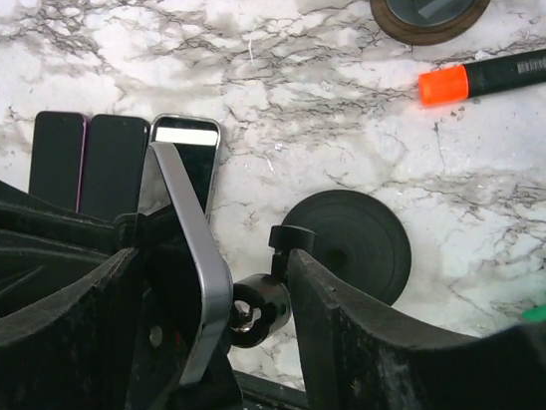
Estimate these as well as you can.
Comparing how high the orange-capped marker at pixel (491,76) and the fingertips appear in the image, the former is higher.
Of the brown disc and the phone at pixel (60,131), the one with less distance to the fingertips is the brown disc.
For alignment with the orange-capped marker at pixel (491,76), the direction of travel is right.
